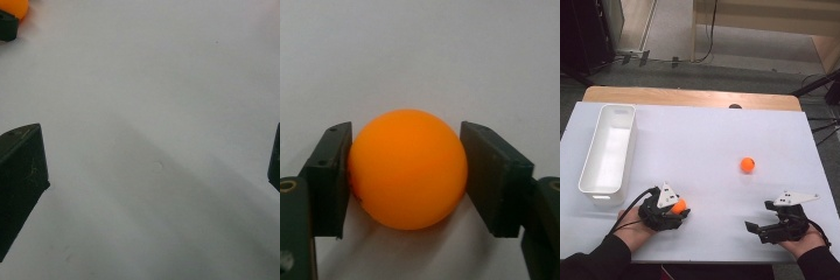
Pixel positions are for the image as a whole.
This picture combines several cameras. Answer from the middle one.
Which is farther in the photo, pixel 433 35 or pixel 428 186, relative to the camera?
pixel 433 35

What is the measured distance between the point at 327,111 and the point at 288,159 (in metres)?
0.03

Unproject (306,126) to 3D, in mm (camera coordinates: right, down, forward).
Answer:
(-53, -6, 111)

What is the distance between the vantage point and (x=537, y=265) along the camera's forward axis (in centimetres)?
7.0

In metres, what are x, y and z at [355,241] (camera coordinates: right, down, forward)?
(-0.024, 0.038, 0.092)

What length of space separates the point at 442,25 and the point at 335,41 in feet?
0.21

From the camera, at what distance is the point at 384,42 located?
0.14 meters

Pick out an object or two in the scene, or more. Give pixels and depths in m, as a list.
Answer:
- orange ball (407,169): 0.076 m

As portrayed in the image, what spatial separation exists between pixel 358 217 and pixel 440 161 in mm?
42

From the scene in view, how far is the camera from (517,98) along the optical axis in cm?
13.5

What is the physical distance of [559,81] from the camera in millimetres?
144

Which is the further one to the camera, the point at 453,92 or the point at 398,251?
the point at 453,92

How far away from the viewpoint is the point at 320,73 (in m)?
0.13

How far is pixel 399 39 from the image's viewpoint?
5.73 inches

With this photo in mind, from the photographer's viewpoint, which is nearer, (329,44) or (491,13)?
(329,44)

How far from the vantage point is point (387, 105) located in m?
0.12

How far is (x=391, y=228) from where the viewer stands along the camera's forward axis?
96 mm
